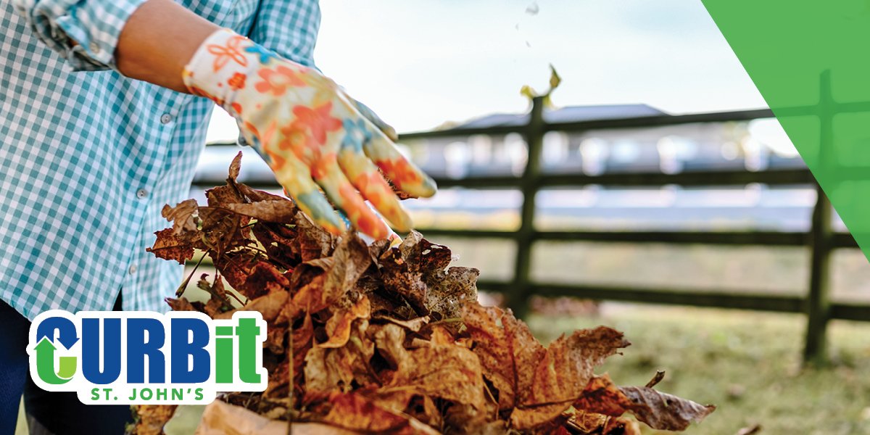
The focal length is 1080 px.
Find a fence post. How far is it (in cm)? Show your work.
Location: (819, 243)
Opposite edges: (814, 362), (827, 70)
Size in the image = sqrt((827 - 814)**2 + (362 - 70)**2) = 292 px
True size ~ 110.4 cm
Depth = focal length * true size / size in the image = 1080 * 110.4 / 292 = 408.3 cm
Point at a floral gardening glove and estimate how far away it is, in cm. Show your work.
Location: (309, 134)
Opposite edges: (201, 45), (409, 221)
Size in the image = sqrt((409 - 201)**2 + (221 - 45)**2) = 272 px
True size ~ 26.3 cm
Depth = focal length * true size / size in the image = 1080 * 26.3 / 272 = 104.4 cm
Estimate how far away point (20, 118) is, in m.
1.43
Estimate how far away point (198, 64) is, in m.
1.07
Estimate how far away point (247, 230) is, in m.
1.07
